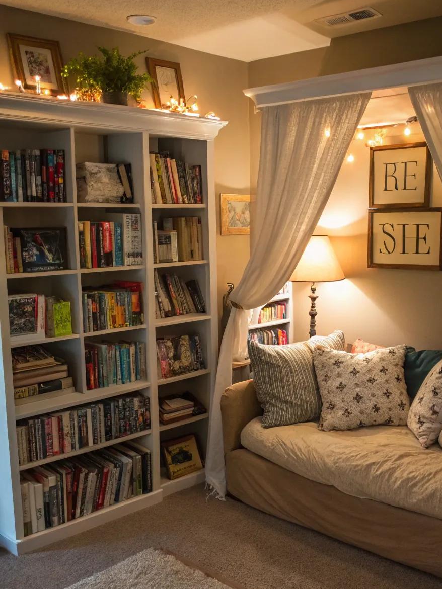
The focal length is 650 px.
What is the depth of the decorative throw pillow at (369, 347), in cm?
386.5
